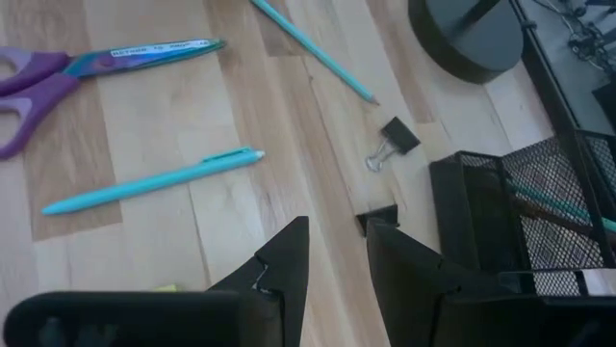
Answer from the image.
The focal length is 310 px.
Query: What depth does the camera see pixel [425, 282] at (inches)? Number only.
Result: 2.5
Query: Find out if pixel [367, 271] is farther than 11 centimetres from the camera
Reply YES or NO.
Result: YES.
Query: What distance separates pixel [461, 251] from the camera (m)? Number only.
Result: 0.257
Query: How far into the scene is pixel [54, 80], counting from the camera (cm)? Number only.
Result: 19.9
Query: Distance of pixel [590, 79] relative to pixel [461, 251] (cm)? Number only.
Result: 291.0
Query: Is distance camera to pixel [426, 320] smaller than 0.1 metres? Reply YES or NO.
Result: YES.
